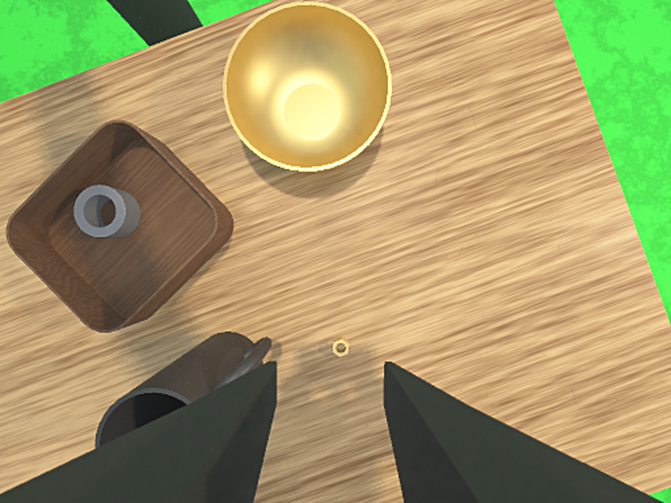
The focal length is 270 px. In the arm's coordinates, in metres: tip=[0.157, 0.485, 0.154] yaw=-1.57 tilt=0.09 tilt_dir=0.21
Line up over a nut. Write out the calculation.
Nut: at (341, 351)
Spot straight below the gripper: (334, 298)
Error right in the image ≈ 0.008 m
Error up in the image ≈ -0.054 m
Image right, in the arm's axes = (cos(yaw), sin(yaw)) = (cos(-1.57), sin(-1.57)) = (0.001, -1.000)
Image up, in the arm's axes = (-sin(yaw), cos(yaw)) = (1.000, 0.001)
Move = error right × image right + error up × image up = 0.008 × (0.001, -1.000) + (-0.054) × (1.000, 0.001) = (-0.054, -0.008) m
Goal = tip + move = (0.157, 0.485) + (-0.054, -0.008) = (0.103, 0.477) m
Distance to move = √((-0.054)² + (-0.008)²) = 0.055 m
Lined up before the move (within 0.02 m)? 0.055 ≥ 0.02, so no
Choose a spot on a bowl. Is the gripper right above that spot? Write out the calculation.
Bowl: at (307, 87)
Spot straight below the gripper: (334, 298)
Error right in the image ≈ -0.032 m
Error up in the image ≈ 0.218 m
Image right, in the arm's axes = (cos(yaw), sin(yaw)) = (cos(-1.57), sin(-1.57)) = (0.001, -1.000)
Image up, in the arm's axes = (-sin(yaw), cos(yaw)) = (1.000, 0.001)
Move = error right × image right + error up × image up = -0.032 × (0.001, -1.000) + 0.218 × (1.000, 0.001) = (0.218, 0.032) m
Goal = tip + move = (0.157, 0.485) + (0.218, 0.032) = (0.375, 0.517) m
Distance to move = √(0.218² + 0.032²) = 0.220 m
Lined up (within 0.02 m)? 0.220 ≥ 0.02, so no
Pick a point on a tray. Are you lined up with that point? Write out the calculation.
Tray: at (131, 258)
Spot straight below the gripper: (334, 298)
Error right in the image ≈ -0.212 m
Error up in the image ≈ 0.038 m
Image right, in the arm's axes = (cos(yaw), sin(yaw)) = (cos(-1.57), sin(-1.57)) = (0.001, -1.000)
Image up, in the arm's axes = (-sin(yaw), cos(yaw)) = (1.000, 0.001)
Move = error right × image right + error up × image up = -0.212 × (0.001, -1.000) + 0.038 × (1.000, 0.001) = (0.038, 0.212) m
Goal = tip + move = (0.157, 0.485) + (0.038, 0.212) = (0.195, 0.697) m
Distance to move = √(0.038² + 0.212²) = 0.215 m
Lined up (within 0.02 m)? 0.215 ≥ 0.02, so no
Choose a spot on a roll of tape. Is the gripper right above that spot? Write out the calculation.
Roll of tape: at (95, 204)
Spot straight below the gripper: (334, 298)
Error right in the image ≈ -0.243 m
Error up in the image ≈ 0.092 m
Image right, in the arm's axes = (cos(yaw), sin(yaw)) = (cos(-1.57), sin(-1.57)) = (0.001, -1.000)
Image up, in the arm's axes = (-sin(yaw), cos(yaw)) = (1.000, 0.001)
Move = error right × image right + error up × image up = -0.243 × (0.001, -1.000) + 0.092 × (1.000, 0.001) = (0.092, 0.243) m
Goal = tip + move = (0.157, 0.485) + (0.092, 0.243) = (0.249, 0.728) m
Distance to move = √(0.092² + 0.243²) = 0.260 m
Lined up (within 0.02 m)? 0.260 ≥ 0.02, so no
